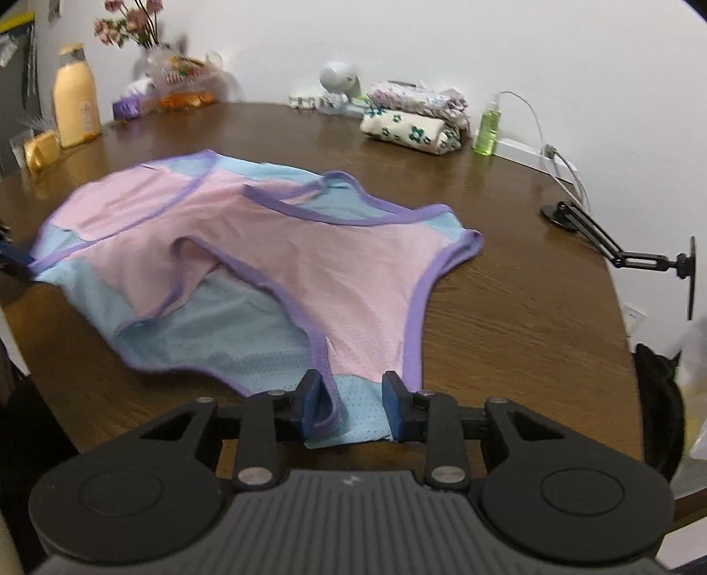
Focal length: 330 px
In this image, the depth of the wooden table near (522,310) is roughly 23.3 cm.
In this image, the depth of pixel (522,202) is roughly 38.8 cm.
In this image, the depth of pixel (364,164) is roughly 41.9 cm.
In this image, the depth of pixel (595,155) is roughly 50.7 cm.
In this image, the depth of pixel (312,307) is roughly 21.5 cm.
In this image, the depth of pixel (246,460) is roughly 6.0 cm.
